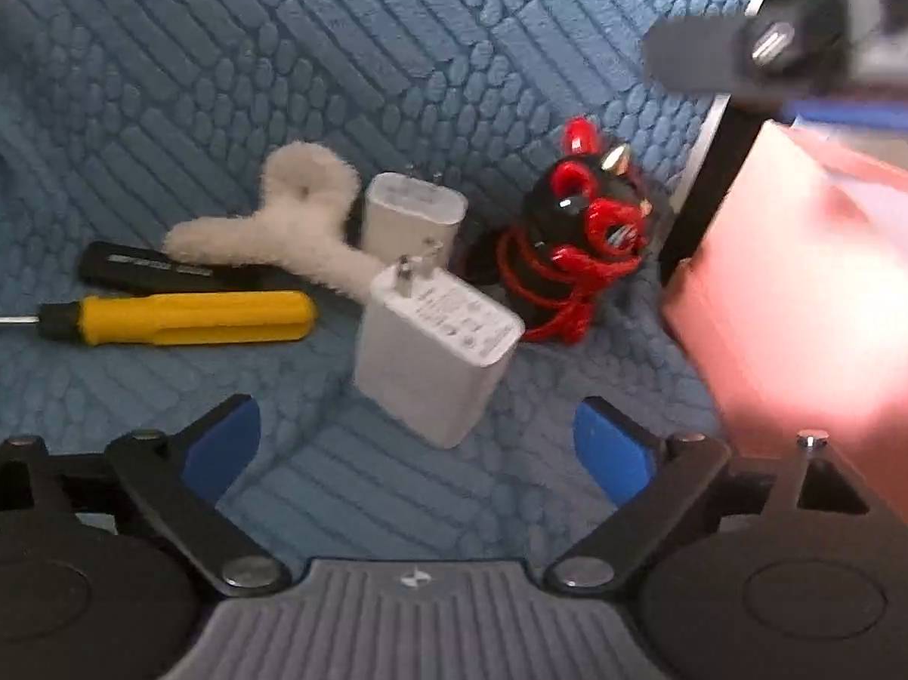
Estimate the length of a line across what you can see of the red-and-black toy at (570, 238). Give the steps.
Real size ≈ 5.7 cm
Edges: (524, 202), (622, 278)
Apparent size = √((622 - 524)² + (278 - 202)²) = 124 px
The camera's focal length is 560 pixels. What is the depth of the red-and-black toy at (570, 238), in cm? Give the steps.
Distance = focal length · real size / apparent size = 560 · 5.7 / 124 = 25.7 cm
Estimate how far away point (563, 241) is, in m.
0.243
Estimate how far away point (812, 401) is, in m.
0.194
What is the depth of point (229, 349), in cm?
22.4
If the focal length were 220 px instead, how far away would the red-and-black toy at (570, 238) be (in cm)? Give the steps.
Distance = focal length · real size / apparent size = 220 · 5.7 / 124 = 10.1 cm
